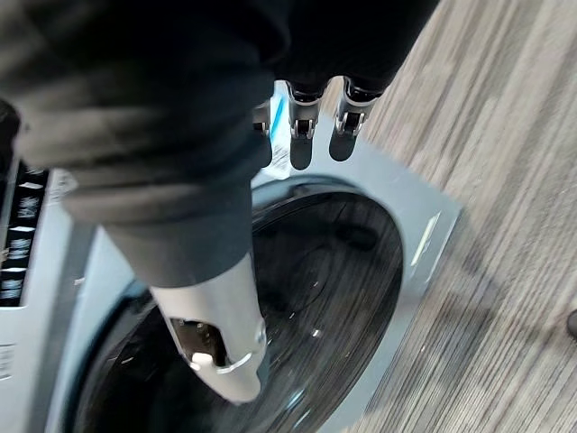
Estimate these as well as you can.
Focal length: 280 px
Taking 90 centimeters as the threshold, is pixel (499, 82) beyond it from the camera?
no

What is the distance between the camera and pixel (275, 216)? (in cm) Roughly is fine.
27 centimeters

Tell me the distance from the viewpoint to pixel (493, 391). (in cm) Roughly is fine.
55 centimeters

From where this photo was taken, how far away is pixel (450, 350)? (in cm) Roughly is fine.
61 centimeters

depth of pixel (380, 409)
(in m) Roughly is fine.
0.70 meters

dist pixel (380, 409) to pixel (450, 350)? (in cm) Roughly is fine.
23 centimeters

